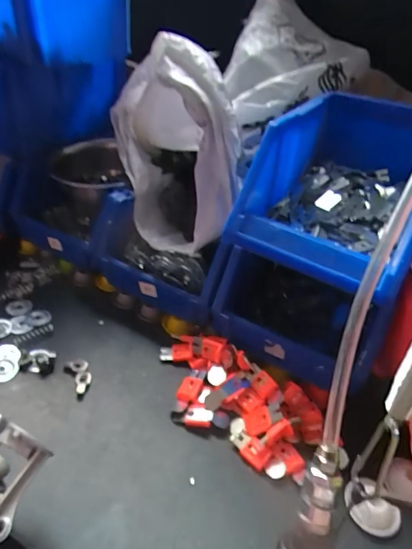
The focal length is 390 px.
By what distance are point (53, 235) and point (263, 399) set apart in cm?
41.4

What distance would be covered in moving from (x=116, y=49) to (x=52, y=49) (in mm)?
118

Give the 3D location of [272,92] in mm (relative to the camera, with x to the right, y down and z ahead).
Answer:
(101, -277, 598)

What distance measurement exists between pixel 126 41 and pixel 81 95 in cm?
13.0

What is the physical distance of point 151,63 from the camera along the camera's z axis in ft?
1.843

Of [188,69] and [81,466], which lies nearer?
[81,466]

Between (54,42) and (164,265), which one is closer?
(164,265)

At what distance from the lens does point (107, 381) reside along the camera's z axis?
1.578 feet

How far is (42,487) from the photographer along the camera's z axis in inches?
14.55

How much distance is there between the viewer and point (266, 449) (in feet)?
1.363

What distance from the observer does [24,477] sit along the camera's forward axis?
1.024ft

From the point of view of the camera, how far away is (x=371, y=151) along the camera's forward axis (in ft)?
2.016

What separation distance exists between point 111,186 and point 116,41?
9.93 inches

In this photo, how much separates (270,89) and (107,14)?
0.259 meters

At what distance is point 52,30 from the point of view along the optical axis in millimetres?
577

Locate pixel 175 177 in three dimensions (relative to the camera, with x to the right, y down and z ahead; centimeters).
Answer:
(-5.2, -16.8, 68.0)

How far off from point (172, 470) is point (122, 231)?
0.333m

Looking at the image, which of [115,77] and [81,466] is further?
[115,77]

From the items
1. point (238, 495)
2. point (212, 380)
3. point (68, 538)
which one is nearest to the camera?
point (68, 538)

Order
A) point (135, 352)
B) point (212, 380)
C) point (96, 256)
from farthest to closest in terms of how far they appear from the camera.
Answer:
point (96, 256), point (135, 352), point (212, 380)

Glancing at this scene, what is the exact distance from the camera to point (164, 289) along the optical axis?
0.532 meters

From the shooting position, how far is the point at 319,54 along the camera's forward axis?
0.678 metres

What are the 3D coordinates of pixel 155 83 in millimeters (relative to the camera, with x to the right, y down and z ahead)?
(-73, -273, 562)
